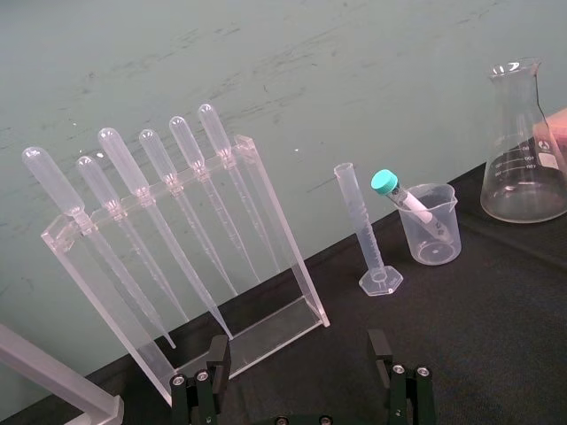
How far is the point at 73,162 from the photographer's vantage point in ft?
1.738

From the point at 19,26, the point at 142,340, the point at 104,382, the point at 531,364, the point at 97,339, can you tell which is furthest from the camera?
the point at 97,339

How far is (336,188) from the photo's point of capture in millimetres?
675

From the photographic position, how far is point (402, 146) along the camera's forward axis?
0.697 m

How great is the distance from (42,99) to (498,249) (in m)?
0.598

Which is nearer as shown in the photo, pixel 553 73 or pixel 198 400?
pixel 198 400

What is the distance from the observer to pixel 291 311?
34.1 centimetres

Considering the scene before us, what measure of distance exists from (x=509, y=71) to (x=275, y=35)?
37.4 centimetres

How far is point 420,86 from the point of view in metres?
0.669

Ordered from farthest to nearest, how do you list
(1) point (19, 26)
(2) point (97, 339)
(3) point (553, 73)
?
(3) point (553, 73), (2) point (97, 339), (1) point (19, 26)

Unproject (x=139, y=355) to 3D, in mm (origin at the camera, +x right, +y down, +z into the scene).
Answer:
(-116, 113, 276)

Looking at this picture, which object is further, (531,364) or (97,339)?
(97,339)

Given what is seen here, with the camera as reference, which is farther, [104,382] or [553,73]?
[553,73]

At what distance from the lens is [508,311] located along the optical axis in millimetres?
252

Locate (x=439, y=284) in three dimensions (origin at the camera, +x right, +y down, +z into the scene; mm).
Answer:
(132, 62, 301)

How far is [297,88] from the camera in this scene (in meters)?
0.598

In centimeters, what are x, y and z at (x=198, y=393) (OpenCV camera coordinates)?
(-3.4, 6.9, 13.3)

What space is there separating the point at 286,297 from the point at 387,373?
23.0 cm

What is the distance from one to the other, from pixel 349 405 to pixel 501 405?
92mm

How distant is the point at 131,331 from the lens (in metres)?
0.278

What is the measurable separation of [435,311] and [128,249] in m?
0.484

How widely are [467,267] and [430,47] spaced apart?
1.668ft

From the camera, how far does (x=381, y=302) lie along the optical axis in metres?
0.313
